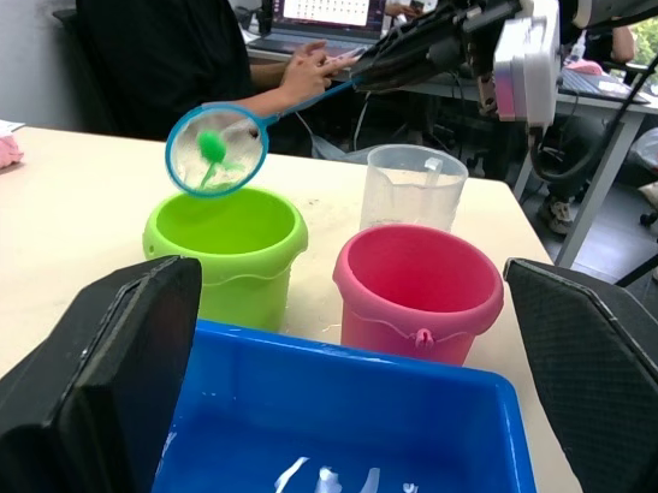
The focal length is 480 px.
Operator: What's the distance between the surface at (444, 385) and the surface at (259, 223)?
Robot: 191mm.
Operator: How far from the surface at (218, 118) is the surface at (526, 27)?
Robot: 207mm.
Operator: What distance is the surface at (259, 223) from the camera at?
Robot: 367mm.
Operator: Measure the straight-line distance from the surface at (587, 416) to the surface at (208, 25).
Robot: 1018mm.
